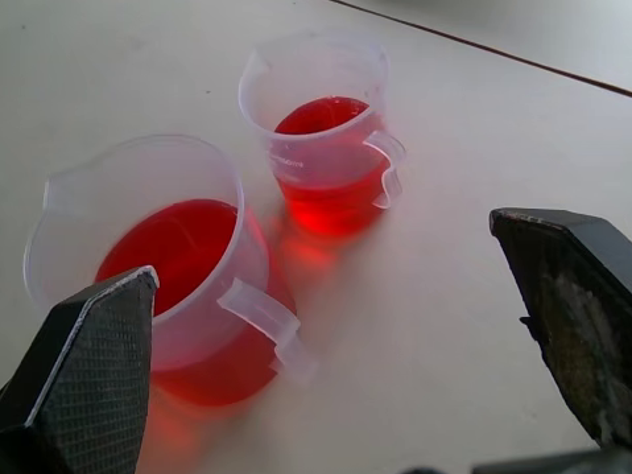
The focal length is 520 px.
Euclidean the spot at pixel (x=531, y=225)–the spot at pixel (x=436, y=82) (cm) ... 26.2
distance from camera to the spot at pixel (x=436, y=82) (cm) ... 32.9
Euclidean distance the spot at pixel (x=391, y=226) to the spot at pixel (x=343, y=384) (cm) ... 8.9
